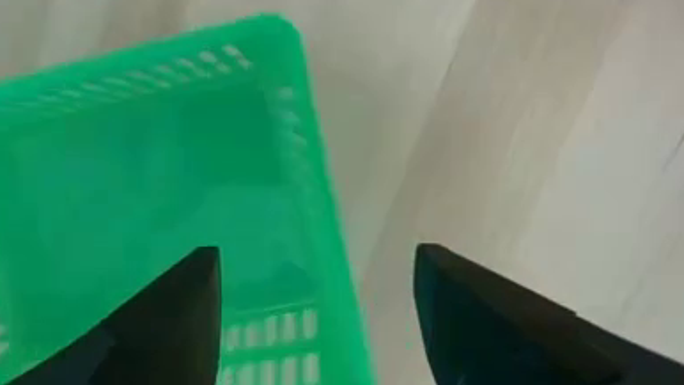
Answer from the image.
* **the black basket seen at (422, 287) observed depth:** No black basket in this image
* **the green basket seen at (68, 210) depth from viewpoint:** 20.6 centimetres
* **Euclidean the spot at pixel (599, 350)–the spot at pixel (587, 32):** 15.5 centimetres
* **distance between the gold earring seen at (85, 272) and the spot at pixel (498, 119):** Can't see any gold earring
